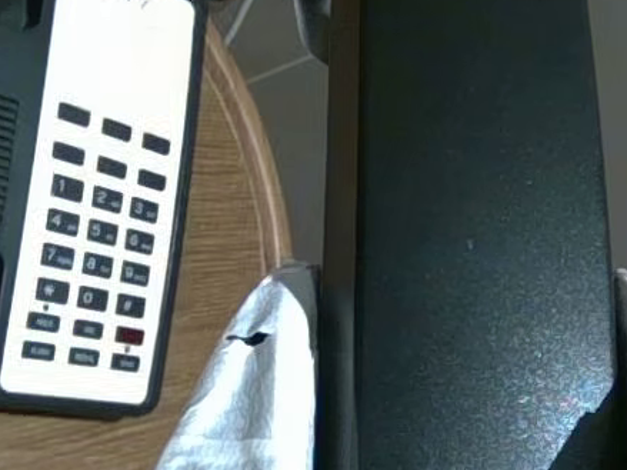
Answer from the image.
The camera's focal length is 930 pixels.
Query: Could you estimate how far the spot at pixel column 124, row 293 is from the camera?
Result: 43.0 centimeters from the camera.
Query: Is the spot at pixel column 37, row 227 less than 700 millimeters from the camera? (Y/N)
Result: Y.
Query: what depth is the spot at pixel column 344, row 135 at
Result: Maybe 11.1 centimeters.
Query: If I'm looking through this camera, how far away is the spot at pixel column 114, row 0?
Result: That's 44.7 centimeters.
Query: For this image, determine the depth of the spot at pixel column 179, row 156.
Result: I'd estimate 45.9 centimeters.
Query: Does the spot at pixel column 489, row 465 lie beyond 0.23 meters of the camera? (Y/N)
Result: N.
